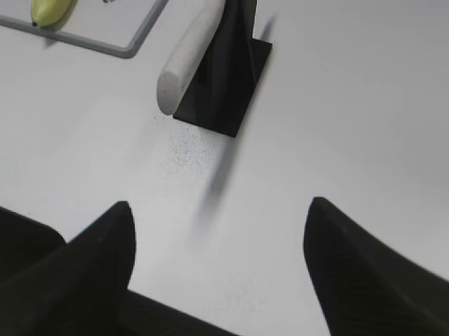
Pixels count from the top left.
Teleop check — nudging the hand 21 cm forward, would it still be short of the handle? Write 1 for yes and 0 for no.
0
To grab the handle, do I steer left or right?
Easy: left.
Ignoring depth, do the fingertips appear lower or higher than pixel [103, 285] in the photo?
In the photo, the fingertips appear higher than pixel [103, 285].
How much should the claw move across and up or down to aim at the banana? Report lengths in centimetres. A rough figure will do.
Just 21 cm to the left and 6 cm up.
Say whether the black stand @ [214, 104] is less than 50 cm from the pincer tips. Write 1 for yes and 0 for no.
1
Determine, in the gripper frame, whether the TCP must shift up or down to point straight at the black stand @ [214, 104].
For pointing at the black stand @ [214, 104], the required vertical shift in the gripper's own frame is down.
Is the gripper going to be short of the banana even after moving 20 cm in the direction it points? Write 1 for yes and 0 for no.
1
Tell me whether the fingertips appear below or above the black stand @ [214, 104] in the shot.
In the shot, the fingertips are below the black stand @ [214, 104].
